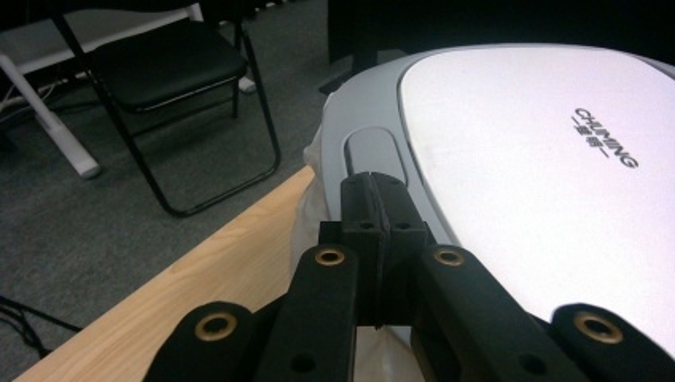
<question>Can you estimate how far the grey push button near x=370, y=152 is from the lid near x=543, y=167, in centimetres?</question>
<answer>About 6.2 cm.</answer>
<question>Measure the straight-line distance from the spot at x=225, y=50 to the spot at x=572, y=277. Report lengths in centimetres.</question>
<answer>About 108.9 cm.</answer>
<question>What's the z-distance of the grey push button near x=370, y=152 from the camera, in centimetres?</question>
<answer>About 14.1 cm.</answer>
<question>quick q: the lid near x=543, y=167 under 5 cm from the cam?</question>
<answer>No.</answer>
<question>Give me the depth of the spot at x=664, y=180. Report lengths in centimetres.</question>
<answer>About 12.5 cm.</answer>
